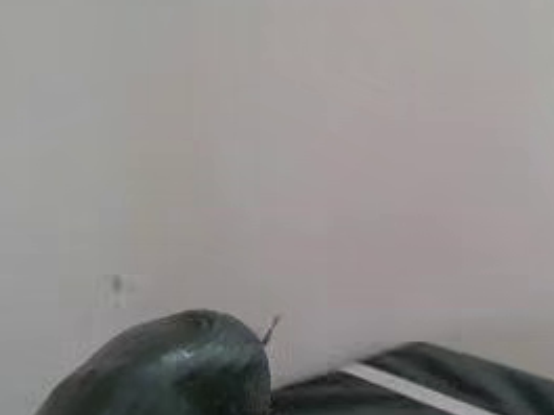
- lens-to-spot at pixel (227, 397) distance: 3 inches
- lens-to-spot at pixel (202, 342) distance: 3 inches
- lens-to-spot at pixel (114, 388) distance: 3 inches
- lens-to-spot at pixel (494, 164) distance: 32 inches
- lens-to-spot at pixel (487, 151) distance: 32 inches
